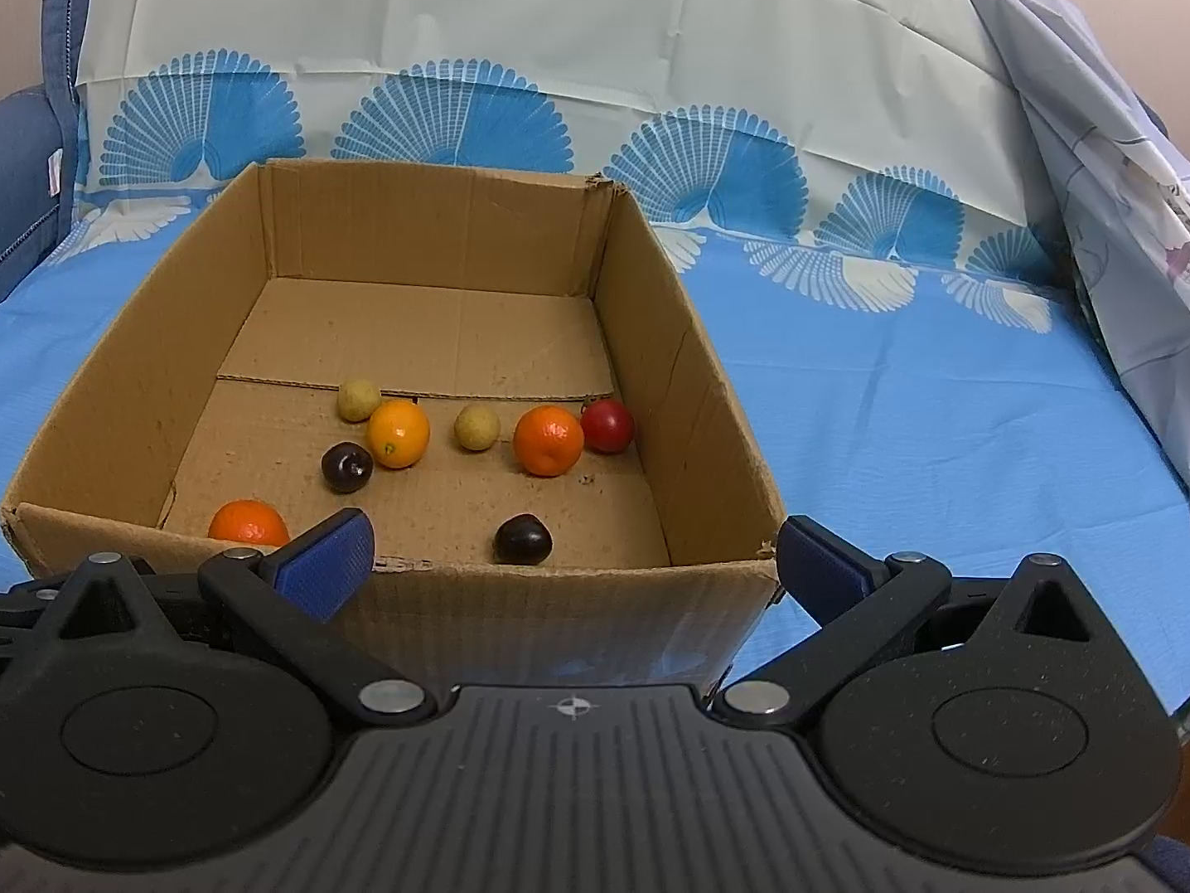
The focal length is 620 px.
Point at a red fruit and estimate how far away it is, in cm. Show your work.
Position in the image: (608, 425)
Opposite edges: (601, 399), (614, 453)
Size in the image = √((614 − 601)² + (453 − 399)²) = 56 px
Physical size ≈ 3.2 cm
Depth = focal length × physical size ÷ size in the image = 620 × 3.2 ÷ 56 = 35.4 cm
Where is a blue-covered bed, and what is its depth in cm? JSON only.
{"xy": [912, 413], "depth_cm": 48.3}
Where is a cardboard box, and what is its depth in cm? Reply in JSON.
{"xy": [668, 347], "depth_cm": 33.0}
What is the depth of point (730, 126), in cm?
66.8
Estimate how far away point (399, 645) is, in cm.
18.5
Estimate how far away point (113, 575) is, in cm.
7.2
